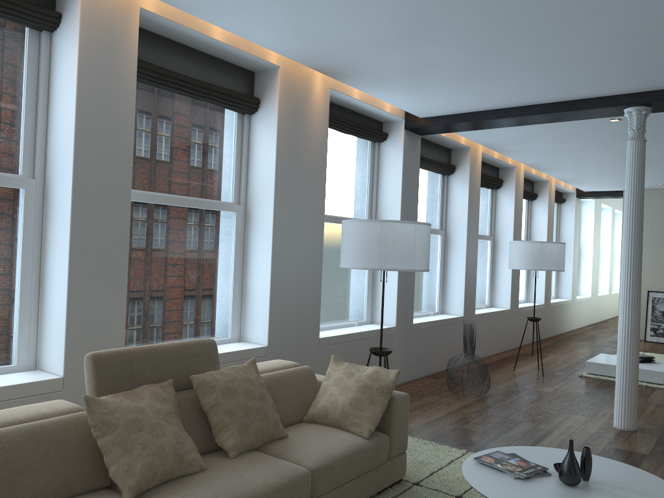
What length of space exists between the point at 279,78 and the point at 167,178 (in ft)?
4.18

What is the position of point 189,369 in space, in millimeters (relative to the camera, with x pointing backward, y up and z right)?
(-3149, -659, -783)

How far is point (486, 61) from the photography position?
4430 millimetres

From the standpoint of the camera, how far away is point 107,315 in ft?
11.8

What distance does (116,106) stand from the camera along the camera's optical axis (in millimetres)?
3593

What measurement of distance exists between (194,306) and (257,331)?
591 millimetres

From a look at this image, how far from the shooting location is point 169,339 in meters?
4.38

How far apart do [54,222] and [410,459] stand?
9.41 feet

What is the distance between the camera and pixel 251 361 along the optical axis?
11.2ft

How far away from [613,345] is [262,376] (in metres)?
8.94

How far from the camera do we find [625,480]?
2.84 m

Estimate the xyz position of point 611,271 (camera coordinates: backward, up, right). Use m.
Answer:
(-15.67, -0.61, 7.62)

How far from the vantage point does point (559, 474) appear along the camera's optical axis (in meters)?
2.77

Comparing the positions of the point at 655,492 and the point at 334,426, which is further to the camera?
the point at 334,426

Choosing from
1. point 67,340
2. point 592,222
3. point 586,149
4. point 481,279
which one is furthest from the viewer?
point 592,222

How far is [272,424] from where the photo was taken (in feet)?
10.6

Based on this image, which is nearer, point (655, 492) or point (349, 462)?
point (655, 492)

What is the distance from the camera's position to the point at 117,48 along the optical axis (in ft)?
11.8

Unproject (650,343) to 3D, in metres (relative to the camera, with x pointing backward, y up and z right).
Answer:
(-10.90, -1.80, 6.03)

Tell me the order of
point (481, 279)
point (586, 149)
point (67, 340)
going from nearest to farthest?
point (67, 340) < point (586, 149) < point (481, 279)

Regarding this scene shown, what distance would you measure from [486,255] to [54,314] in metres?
7.23

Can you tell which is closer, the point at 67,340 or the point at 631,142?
the point at 67,340

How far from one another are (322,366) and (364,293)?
4.45 ft
